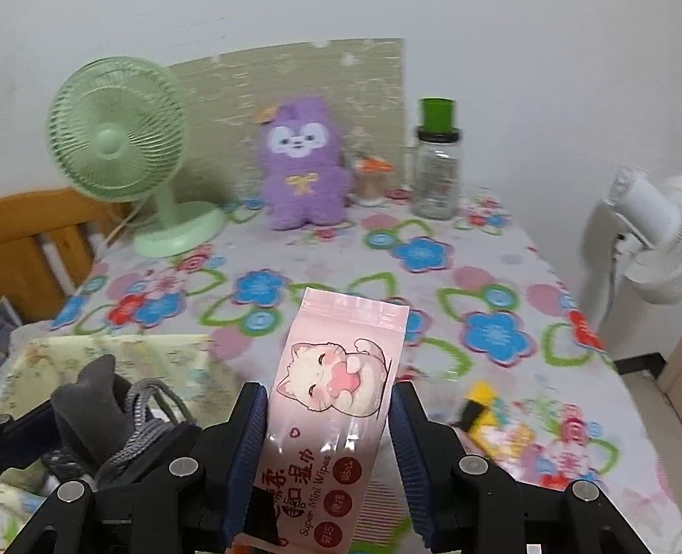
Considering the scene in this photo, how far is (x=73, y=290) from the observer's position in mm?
795

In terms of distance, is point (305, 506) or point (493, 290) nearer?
point (305, 506)

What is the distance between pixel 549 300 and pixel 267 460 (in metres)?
0.413

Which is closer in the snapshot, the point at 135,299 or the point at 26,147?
the point at 135,299

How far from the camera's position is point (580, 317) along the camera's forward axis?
1.267ft

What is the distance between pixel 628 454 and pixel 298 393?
31.5 cm

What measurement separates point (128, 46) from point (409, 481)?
29.58 inches

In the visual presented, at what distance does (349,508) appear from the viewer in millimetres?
102

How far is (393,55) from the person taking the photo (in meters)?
0.569

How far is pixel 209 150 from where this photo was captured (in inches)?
25.80

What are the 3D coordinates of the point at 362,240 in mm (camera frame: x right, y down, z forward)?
(31, -52, 549)

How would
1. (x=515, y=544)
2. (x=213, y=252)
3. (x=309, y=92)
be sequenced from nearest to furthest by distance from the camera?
(x=515, y=544)
(x=213, y=252)
(x=309, y=92)

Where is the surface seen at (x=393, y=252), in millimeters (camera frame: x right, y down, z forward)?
(71, -33, 519)

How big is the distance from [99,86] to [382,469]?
53.1cm

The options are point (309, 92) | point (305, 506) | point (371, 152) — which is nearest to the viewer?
point (305, 506)

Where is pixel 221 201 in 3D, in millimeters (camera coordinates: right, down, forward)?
(-232, -150, 714)

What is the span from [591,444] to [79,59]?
93.8 cm

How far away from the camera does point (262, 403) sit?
0.360 feet

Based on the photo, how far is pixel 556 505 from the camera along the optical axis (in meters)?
0.064

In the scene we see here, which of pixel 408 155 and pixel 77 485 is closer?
pixel 77 485

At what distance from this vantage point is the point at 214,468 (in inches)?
2.93

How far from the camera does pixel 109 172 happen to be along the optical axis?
437 millimetres

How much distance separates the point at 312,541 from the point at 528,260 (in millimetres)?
482
